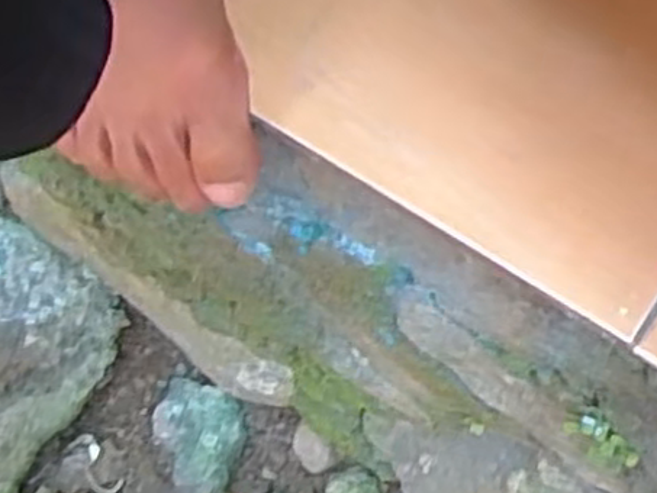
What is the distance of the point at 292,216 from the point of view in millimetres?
494

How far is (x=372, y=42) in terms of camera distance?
44.4 cm

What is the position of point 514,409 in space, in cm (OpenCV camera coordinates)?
(9.6, 8.4, 49.7)

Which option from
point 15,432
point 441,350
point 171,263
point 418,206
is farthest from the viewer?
point 15,432

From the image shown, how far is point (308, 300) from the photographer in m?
0.576

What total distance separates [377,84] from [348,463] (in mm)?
414

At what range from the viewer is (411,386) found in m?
0.586

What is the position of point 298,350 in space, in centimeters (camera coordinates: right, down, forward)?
(-2.0, 6.8, 64.5)

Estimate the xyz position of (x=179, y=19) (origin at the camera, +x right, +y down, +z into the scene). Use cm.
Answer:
(-5.9, -9.1, 40.6)

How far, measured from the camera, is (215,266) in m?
0.587

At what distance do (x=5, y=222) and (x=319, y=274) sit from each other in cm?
40.7

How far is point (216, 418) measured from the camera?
2.646 feet

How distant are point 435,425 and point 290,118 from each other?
0.863 feet

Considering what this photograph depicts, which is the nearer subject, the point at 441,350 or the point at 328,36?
the point at 328,36

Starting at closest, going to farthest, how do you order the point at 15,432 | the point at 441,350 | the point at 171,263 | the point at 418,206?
the point at 418,206
the point at 441,350
the point at 171,263
the point at 15,432

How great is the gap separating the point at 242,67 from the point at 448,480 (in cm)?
33.3

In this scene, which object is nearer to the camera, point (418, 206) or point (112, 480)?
point (418, 206)

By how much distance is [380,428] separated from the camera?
2.239 feet

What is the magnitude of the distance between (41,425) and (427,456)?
0.327 metres

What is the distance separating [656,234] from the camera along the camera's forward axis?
0.394 metres

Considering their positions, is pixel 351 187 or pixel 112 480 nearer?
pixel 351 187

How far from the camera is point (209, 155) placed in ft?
1.404

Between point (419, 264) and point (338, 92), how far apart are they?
0.085 metres
